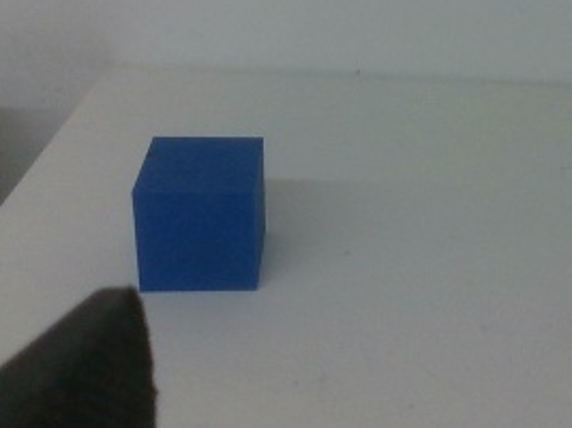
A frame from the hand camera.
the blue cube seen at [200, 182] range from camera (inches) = 17
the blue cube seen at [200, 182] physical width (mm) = 54
